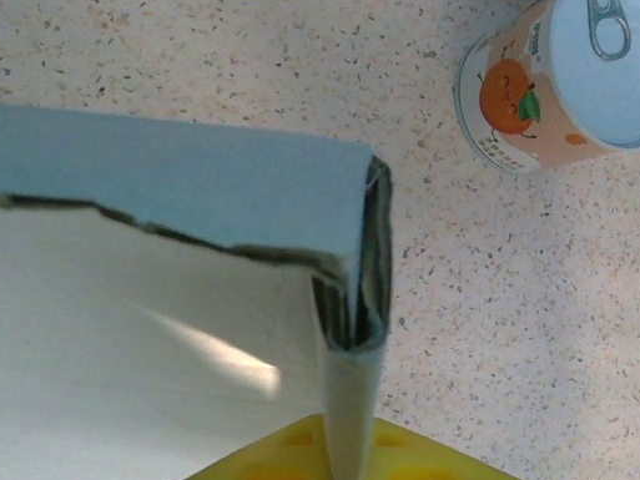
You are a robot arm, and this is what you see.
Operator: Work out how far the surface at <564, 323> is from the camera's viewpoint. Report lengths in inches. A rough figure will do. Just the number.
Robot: 10
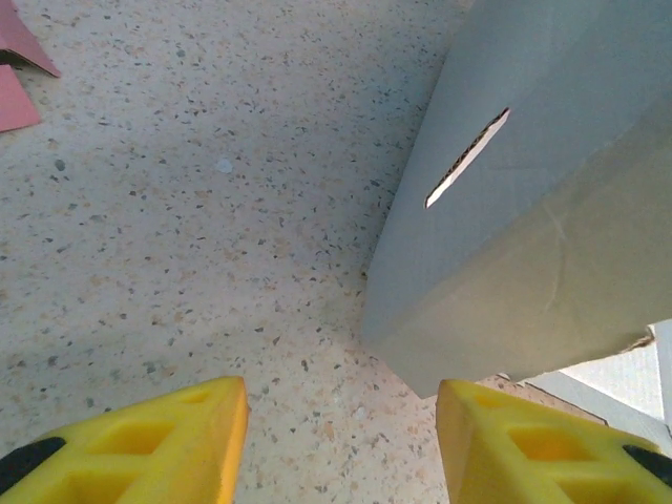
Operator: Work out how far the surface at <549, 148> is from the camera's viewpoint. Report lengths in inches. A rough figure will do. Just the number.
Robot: 3
